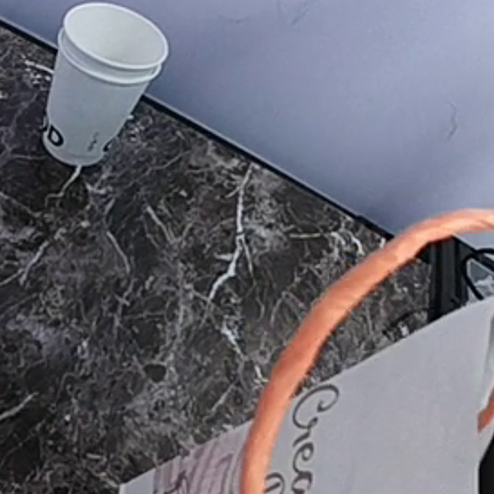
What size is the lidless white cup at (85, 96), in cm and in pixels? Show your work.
Actual size: about 14.2 cm
Opposite edges: (56, 155), (129, 10)
Size in the image = sqrt((129 - 56)^2 + (155 - 10)^2) = 162 px
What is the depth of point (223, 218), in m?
0.586
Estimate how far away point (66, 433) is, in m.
0.388
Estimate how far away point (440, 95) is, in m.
0.634
